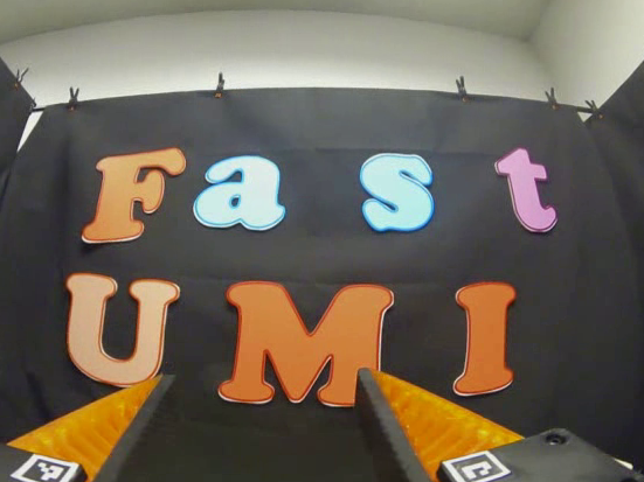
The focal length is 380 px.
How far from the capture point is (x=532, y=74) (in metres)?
2.25

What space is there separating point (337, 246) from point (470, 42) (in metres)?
2.49

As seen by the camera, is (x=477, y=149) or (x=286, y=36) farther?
(x=286, y=36)

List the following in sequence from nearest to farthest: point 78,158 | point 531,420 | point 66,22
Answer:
point 531,420, point 78,158, point 66,22

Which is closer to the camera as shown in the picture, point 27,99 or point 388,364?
point 388,364

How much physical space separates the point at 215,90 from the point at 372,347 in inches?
36.16

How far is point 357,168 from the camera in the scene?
0.89 m

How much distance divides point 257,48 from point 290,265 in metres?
1.93

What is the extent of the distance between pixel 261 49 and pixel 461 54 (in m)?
1.43

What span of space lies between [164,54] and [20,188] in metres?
1.66

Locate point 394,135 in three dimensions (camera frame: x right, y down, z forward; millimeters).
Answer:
(198, -306, 935)

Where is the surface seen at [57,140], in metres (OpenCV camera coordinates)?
(-0.806, -0.342, 0.900)

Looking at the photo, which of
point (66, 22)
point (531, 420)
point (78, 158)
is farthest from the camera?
point (66, 22)

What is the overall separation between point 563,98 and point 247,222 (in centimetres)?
258.5

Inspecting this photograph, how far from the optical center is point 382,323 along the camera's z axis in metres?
0.77

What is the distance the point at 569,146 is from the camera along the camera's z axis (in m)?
0.92

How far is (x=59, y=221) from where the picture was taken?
0.83 meters

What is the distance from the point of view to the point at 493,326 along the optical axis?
0.75 meters

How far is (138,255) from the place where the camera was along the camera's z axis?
2.638 feet

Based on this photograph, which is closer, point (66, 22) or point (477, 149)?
point (477, 149)

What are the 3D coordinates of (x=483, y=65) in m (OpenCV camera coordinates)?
(1.226, -1.363, 2.234)

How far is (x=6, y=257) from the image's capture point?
72.1 centimetres

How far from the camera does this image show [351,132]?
3.079 ft
